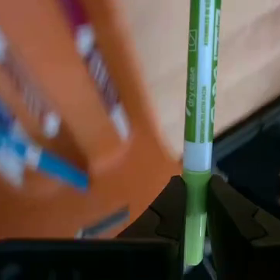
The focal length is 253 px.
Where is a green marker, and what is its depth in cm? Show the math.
Position in the image: (200, 93)
Opposite edges: (184, 134), (213, 135)
Size in the image = √((213 − 184)² + (135 − 134)²) = 29 px
True size ≈ 1.0 cm
Depth = focal length × true size / size in the image = 253 × 1.0 / 29 = 8.7 cm
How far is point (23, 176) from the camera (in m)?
0.212
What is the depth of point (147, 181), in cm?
20.2
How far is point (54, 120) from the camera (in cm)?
19.9
